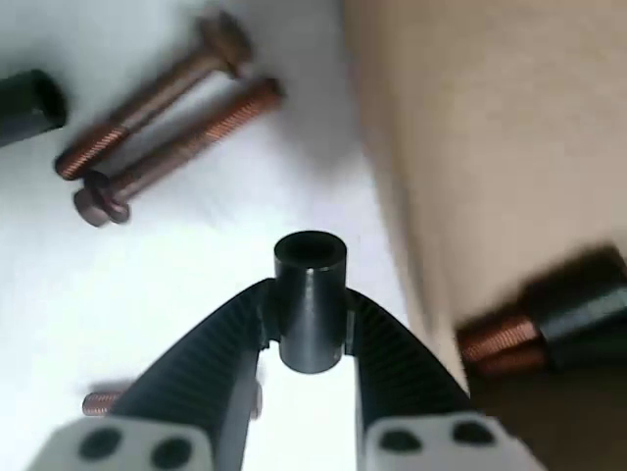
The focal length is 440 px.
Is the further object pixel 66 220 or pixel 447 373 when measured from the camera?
pixel 66 220

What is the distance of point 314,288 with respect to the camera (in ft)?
0.353

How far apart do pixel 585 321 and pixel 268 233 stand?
0.401ft

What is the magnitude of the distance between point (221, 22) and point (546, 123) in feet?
0.363

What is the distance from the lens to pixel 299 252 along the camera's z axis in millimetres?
115

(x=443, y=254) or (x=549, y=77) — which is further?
(x=443, y=254)

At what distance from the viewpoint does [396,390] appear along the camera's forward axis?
0.089 metres

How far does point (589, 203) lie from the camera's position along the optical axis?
16.4 cm

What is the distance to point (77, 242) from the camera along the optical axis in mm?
161

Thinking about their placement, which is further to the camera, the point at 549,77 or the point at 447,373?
the point at 549,77

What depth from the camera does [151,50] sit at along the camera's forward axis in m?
0.137

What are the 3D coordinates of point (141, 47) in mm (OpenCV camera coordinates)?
(-56, -58, 137)

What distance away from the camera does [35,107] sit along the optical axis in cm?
12.7

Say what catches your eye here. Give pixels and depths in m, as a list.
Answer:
- upright black sleeve (312, 263): 0.108 m
- box (490, 137): 0.152 m

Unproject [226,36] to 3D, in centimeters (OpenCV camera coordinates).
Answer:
(-2.8, -5.8, 12.9)

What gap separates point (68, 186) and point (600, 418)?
0.205m

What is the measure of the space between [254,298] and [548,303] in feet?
0.381

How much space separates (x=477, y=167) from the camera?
0.511 ft
